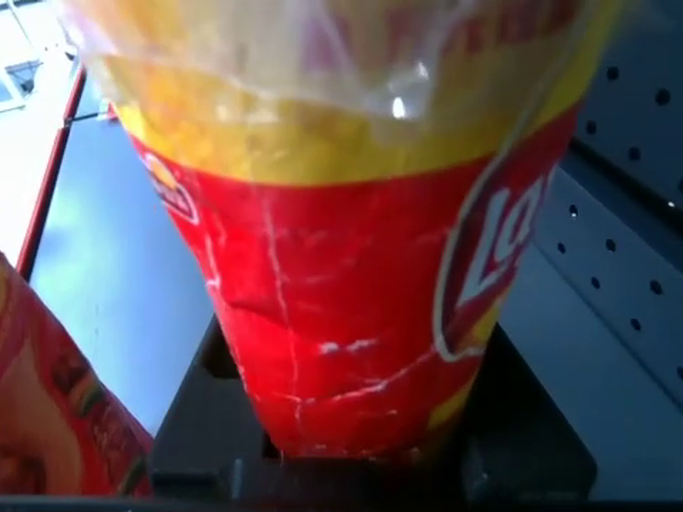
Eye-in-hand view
> How far is pixel (111, 337) from where the picture was taken?
22cm
> Pixel (618, 214) to pixel (648, 454), how far?
9cm
> Can you tell if pixel (673, 435) is closer to the camera than pixel (138, 359)?
yes
> Estimate the camera's range to pixel (649, 151).
19cm
